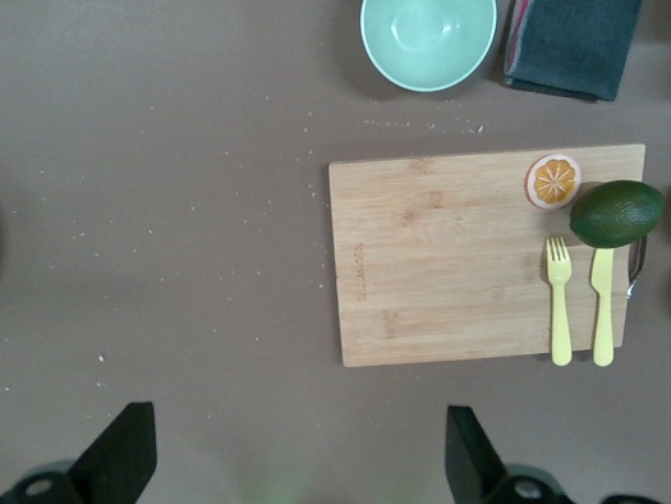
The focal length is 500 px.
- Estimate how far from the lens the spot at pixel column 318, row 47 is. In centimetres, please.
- 48.3cm
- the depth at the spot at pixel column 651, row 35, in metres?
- 0.480m
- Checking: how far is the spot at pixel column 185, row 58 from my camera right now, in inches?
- 19.1in
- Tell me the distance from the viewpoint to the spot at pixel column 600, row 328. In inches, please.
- 22.3in
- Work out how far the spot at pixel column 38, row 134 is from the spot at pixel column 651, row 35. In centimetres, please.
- 63.1cm
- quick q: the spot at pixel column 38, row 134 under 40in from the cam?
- yes
